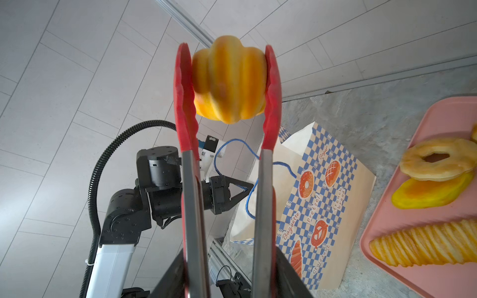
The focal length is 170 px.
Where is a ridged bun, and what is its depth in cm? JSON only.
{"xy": [229, 82], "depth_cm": 11.7}
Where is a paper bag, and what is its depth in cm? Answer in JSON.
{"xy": [317, 206], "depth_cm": 33.0}
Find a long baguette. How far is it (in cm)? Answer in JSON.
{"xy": [426, 245], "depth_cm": 30.5}
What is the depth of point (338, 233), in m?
0.374
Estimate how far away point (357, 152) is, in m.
0.481
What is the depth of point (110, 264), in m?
0.271
